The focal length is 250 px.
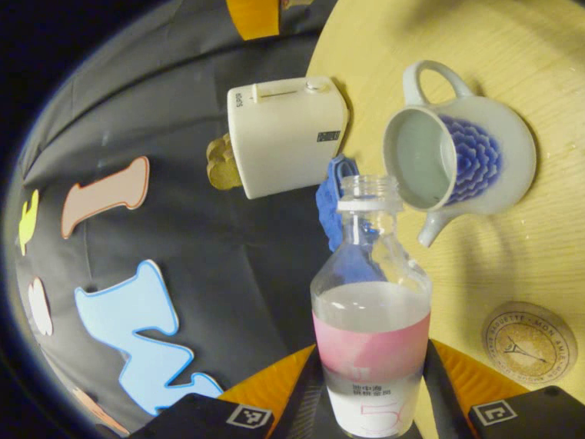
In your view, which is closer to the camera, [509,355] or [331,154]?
[509,355]

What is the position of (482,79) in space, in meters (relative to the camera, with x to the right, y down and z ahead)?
(0.129, -0.132, 0.117)

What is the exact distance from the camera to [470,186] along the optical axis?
9.6 cm

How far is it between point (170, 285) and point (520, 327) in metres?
0.525

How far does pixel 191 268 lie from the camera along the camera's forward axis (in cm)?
43.5

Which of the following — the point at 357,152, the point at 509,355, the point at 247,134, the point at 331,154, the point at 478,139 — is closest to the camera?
the point at 478,139

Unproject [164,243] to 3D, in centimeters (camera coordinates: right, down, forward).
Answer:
(-26.2, 4.3, 44.3)

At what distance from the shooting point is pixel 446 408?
0.050 m

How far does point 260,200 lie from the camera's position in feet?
1.568

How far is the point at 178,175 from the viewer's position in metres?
0.440

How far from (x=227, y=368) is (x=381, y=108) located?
545mm

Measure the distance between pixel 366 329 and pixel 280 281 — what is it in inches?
14.44

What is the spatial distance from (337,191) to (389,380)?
0.293 meters

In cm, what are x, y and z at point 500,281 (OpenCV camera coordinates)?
(16.5, 5.5, 13.9)

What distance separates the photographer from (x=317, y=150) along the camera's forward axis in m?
0.359

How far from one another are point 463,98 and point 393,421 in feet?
0.736

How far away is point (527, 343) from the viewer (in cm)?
10.0

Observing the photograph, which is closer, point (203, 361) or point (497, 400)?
point (497, 400)

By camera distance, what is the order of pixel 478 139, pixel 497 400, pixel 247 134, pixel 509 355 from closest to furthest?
pixel 497 400 < pixel 478 139 < pixel 509 355 < pixel 247 134

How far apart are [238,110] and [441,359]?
342mm

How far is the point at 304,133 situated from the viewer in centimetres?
31.5

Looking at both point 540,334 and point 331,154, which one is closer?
point 540,334

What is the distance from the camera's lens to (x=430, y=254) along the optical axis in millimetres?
233
